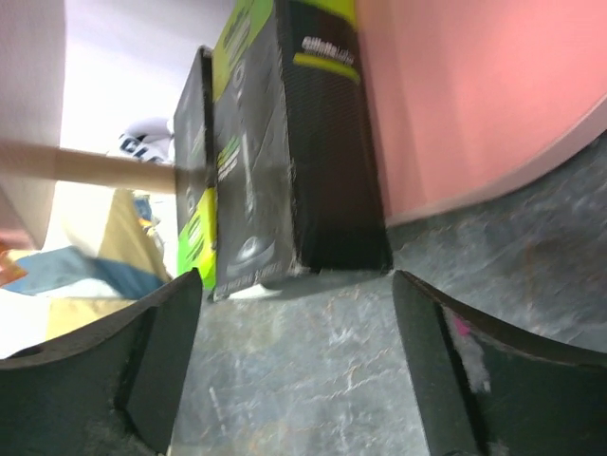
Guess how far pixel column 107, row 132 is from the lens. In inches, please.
23.0 inches.
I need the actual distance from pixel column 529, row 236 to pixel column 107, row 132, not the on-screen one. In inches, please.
24.1 inches.
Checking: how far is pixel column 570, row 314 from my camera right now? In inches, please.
5.2 inches.
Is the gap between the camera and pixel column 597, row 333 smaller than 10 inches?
Yes.
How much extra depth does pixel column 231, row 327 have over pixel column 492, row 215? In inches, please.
10.1 inches.
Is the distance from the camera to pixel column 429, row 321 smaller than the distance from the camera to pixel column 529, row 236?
Yes.
